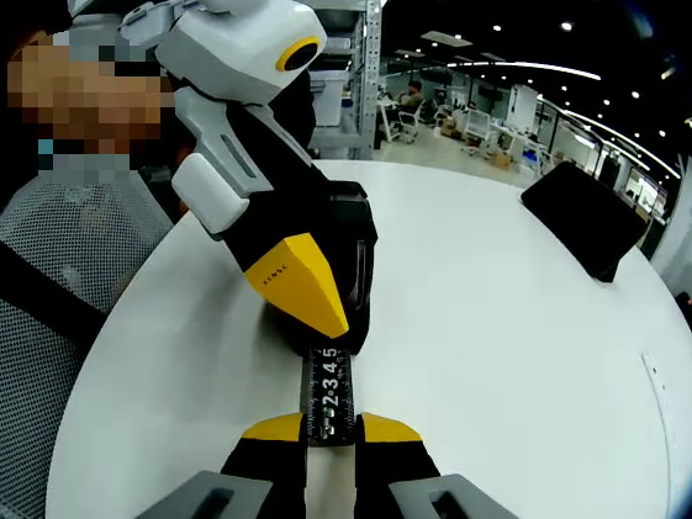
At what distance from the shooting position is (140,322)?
153mm

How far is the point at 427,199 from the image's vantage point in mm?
350

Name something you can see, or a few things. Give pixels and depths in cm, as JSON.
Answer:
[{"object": "blade", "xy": [329, 385], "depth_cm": 12.0}]

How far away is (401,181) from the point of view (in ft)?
1.311

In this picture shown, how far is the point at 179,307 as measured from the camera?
0.557 feet

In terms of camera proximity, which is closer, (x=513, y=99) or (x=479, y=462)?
(x=479, y=462)

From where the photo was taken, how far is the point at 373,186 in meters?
0.373

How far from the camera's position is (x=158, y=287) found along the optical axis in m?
0.187

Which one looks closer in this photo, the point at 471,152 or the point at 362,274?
the point at 362,274

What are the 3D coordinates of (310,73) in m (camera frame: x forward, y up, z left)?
(0.758, 0.675, 0.117)

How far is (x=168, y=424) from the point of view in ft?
0.325

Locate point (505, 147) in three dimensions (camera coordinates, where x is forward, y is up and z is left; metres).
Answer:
(3.177, 1.762, -2.414)

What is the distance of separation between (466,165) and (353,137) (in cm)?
270.1

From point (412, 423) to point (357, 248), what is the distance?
0.323 feet

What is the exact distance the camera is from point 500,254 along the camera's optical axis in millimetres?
257

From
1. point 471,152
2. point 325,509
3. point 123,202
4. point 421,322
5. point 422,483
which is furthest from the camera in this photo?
point 471,152

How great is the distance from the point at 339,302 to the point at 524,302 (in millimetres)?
189

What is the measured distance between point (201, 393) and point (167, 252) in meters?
0.179
